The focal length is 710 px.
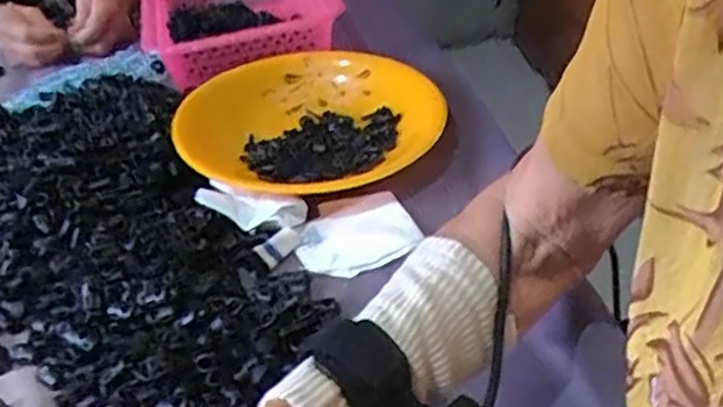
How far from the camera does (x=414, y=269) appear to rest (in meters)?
0.363

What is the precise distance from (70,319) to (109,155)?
17.7cm

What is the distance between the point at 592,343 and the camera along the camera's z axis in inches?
16.63

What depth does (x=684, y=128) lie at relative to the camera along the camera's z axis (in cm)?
25.8

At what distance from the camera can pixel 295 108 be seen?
2.393 feet

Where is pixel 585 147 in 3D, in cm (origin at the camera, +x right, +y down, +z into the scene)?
(9.7, -2.4, 30.7)

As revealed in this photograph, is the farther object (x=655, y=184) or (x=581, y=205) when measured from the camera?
(x=581, y=205)

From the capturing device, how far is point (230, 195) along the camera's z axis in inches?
22.79

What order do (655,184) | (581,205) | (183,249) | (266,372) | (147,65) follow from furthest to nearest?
(147,65) > (183,249) > (266,372) > (581,205) > (655,184)

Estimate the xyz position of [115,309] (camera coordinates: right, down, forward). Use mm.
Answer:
(-168, 73, 488)

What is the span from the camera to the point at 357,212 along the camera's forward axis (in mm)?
595

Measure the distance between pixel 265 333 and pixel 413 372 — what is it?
160 millimetres

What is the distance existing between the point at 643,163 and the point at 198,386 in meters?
0.286

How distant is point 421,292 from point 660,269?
0.358ft

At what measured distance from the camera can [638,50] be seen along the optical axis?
0.885ft

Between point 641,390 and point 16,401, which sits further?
point 16,401

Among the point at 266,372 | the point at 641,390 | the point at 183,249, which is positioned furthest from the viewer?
the point at 183,249

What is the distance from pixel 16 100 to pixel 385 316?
66.0 centimetres

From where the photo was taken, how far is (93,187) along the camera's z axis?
59.8cm

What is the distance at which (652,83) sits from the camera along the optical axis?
0.900 ft

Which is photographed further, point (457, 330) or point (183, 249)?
point (183, 249)

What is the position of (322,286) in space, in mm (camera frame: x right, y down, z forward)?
(-28, 60, 515)

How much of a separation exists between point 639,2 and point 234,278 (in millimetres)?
359
